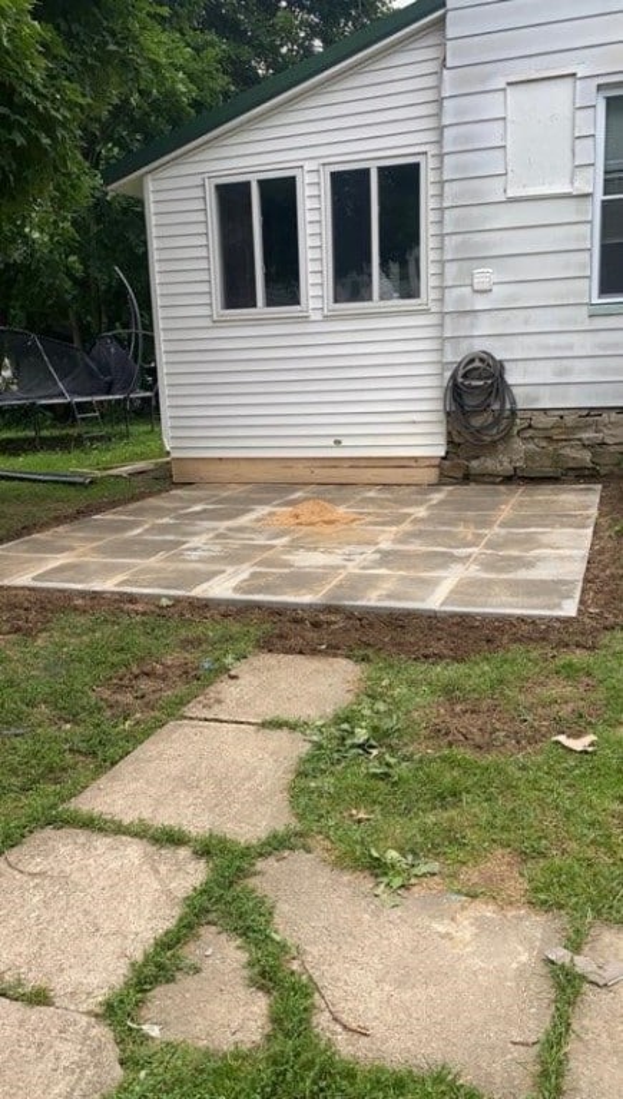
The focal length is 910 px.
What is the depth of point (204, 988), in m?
1.650
